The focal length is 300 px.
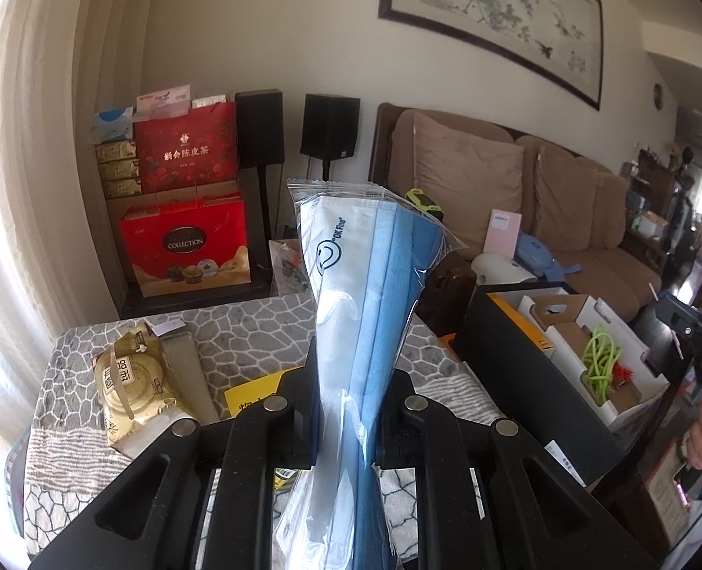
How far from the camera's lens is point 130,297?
0.673 meters

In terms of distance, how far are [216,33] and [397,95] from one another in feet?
2.485

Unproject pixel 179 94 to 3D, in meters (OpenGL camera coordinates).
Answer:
(-0.431, 0.473, -0.542)

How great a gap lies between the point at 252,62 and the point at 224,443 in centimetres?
115.9

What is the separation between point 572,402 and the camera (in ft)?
0.821

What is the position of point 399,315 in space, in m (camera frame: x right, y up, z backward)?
(0.014, -0.009, -0.087)

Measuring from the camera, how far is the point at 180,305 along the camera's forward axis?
68.5cm

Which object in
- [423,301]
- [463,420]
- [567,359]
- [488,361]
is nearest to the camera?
[463,420]

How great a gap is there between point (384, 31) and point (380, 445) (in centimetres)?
130.6

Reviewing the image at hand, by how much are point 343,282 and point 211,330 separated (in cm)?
36.3

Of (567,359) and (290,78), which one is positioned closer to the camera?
(567,359)

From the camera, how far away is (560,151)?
1.166 meters

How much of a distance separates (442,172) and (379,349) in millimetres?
994

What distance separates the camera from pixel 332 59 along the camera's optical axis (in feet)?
2.903

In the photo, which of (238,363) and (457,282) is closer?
(238,363)

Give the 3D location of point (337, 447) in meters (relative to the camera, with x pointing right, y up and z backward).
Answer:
(-0.003, -0.045, -0.074)

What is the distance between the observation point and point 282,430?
0.240ft

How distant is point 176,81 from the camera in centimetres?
74.2

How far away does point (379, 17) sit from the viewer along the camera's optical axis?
0.813 meters

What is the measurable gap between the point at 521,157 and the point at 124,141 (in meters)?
1.436

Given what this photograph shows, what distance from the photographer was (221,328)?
1.292 feet

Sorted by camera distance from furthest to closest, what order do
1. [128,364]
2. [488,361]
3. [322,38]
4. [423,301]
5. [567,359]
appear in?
[322,38], [423,301], [488,361], [567,359], [128,364]

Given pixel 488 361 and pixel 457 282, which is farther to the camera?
pixel 457 282
